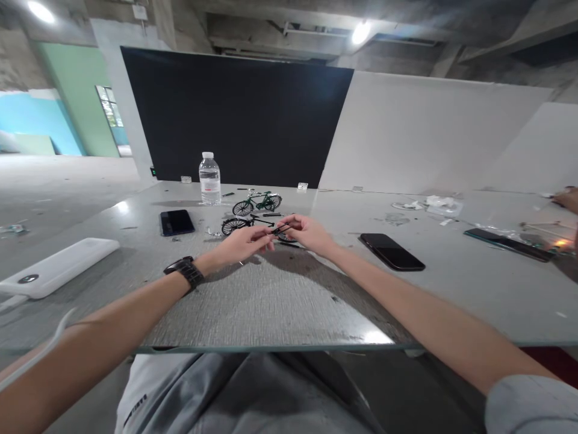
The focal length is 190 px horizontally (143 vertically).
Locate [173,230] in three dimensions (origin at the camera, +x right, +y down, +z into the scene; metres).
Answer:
(-0.294, 0.047, 0.444)

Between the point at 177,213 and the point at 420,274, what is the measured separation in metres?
0.632

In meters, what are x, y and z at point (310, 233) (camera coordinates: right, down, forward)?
(0.040, 0.041, 0.378)

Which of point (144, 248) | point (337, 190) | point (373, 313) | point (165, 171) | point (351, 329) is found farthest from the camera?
point (337, 190)

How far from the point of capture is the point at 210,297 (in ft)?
0.940

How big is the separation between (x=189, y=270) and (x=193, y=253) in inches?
4.86

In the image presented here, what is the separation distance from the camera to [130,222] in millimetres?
464

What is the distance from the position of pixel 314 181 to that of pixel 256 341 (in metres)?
0.847

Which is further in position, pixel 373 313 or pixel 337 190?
pixel 337 190

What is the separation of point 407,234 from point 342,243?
0.243 m

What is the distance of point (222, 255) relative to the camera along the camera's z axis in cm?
30.5

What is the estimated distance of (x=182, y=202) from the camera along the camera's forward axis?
615mm

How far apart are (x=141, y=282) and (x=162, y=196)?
49.8cm

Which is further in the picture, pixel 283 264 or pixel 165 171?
pixel 165 171

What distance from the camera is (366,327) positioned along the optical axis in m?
0.287

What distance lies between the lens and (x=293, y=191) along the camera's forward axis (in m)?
0.906

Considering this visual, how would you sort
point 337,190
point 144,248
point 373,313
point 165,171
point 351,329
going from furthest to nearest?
point 337,190 → point 165,171 → point 144,248 → point 373,313 → point 351,329

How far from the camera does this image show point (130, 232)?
16.47 inches

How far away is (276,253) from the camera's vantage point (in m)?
0.417

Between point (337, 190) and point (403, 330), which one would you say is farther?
point (337, 190)

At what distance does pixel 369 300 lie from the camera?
33.3 centimetres

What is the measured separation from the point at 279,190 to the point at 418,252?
60.8 cm

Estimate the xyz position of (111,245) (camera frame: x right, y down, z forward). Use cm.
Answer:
(-36.4, 7.7, 34.3)
